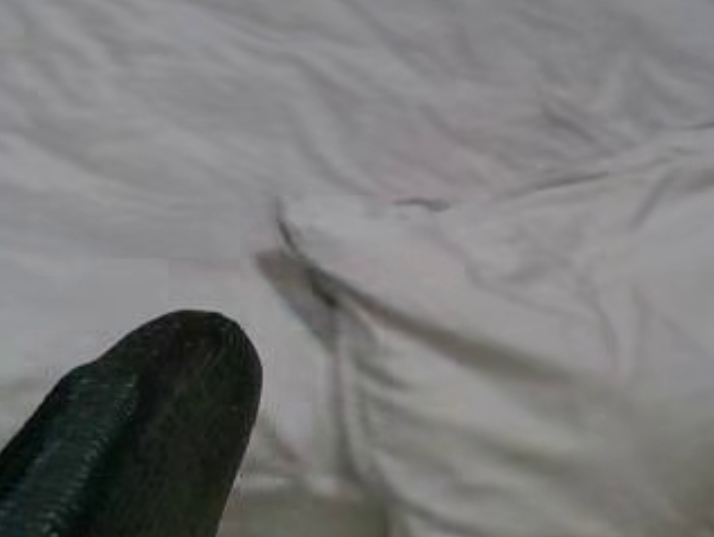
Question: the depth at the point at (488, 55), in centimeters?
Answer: 87.7 cm from the camera.

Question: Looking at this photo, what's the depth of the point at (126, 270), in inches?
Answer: The depth is 23.9 in.

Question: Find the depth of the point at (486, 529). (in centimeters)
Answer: I'd say 46.1 cm.

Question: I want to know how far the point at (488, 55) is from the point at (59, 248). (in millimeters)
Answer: The distance is about 448 mm.

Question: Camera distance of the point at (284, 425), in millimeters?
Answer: Roughly 517 mm from the viewpoint.

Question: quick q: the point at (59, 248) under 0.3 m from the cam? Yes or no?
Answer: No.

